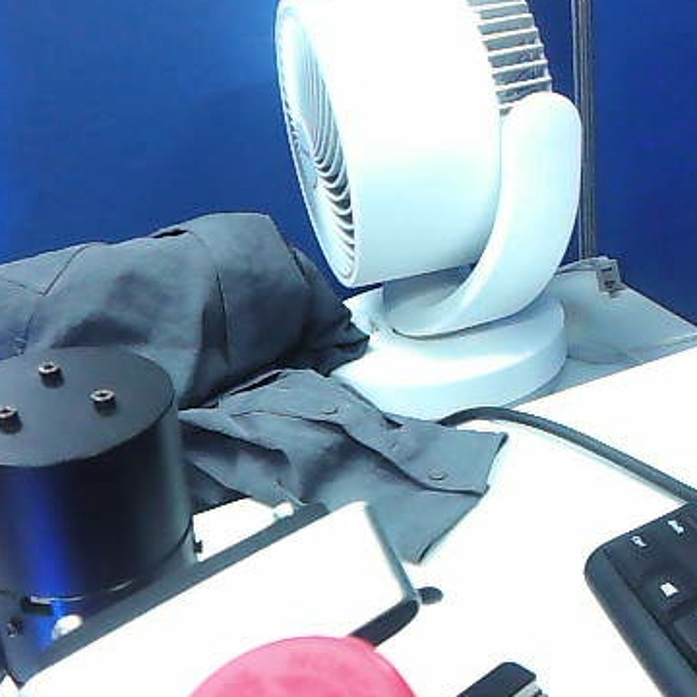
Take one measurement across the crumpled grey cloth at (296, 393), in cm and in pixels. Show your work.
Real size ≈ 29.1 cm
Edge pixels: (25, 259), (481, 485)
Size in the image = √((481 - 25)² + (485 - 259)²) = 509 px
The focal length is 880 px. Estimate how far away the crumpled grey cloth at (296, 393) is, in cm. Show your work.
Distance = focal length × real size / size in the image = 880 × 29.1 / 509 = 50.3 cm
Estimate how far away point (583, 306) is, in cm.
71.5
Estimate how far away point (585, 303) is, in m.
0.721
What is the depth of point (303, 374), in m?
0.527
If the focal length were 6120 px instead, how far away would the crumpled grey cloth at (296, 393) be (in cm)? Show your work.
Distance = focal length × real size / size in the image = 6120 × 29.1 / 509 = 349.9 cm
